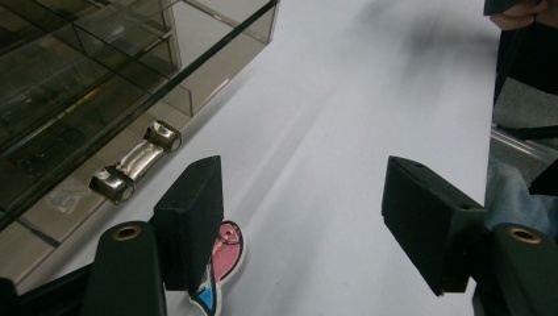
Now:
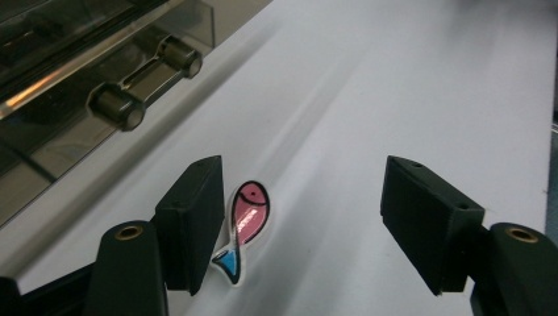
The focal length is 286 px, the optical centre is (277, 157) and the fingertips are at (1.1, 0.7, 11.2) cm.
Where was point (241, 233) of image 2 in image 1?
[217, 271]
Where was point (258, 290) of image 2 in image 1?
out of view
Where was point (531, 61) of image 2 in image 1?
[474, 94]
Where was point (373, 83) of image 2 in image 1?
[336, 124]
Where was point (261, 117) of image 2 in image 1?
[235, 160]
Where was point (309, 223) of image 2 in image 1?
[278, 257]
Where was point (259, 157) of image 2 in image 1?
[234, 198]
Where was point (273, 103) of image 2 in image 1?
[246, 146]
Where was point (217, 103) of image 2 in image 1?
[195, 148]
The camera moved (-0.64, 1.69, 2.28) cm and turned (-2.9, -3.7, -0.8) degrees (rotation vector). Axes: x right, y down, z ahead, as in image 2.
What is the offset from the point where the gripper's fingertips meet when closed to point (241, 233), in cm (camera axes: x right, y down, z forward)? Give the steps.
In image 1: (217, 271)
Lens distortion: small
Without the rotation = (217, 271) rotated by (2.9, 3.7, 0.8) degrees = (236, 253)
Parallax in y = 253 − 233 = 20 px
Pixels from centre = 253 − 157 = 96 px
Depth = (focal length × move down − pixels from centre × move ahead) / parallax = (286 × 1.69 − 96 × 2.28) / 20 = (483.34 − 218.88) / 20 = 264.46 / 20 = 13.2 cm
Right of the camera = (x − centre x) × depth / focal length = (241 − 277) × 13.2 / 286 = -1.7 cm
Down from the camera = (y − centre y) × depth / focal length = (233 − 157) × 13.2 / 286 = 3.5 cm
From the fingertips = (right, down, depth) − fingertips = (-1.7, 3.5, 13.2) − (1.1, 0.7, 11.2) = (-2.8, 2.8, 2.0) cm
Is that point where the fingertips would close? no
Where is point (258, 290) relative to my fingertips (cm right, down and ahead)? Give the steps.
In image 1: out of view, so can't triangulate
Depth ≈ 13.2 cm
Right of the camera = (x − centre x) × depth / focal length = (258 − 277) × 13.2 / 286 = -0.9 cm
Down from the camera = (y − centre y) × depth / focal length = (290 − 157) × 13.2 / 286 = 6.1 cm
From the fingertips = (right, down, depth) − fingertips = (-0.9, 6.1, 13.2) − (1.1, 0.7, 11.2) = (-2.0, 5.4, 2.0) cm
Is that point where the fingertips would close? no
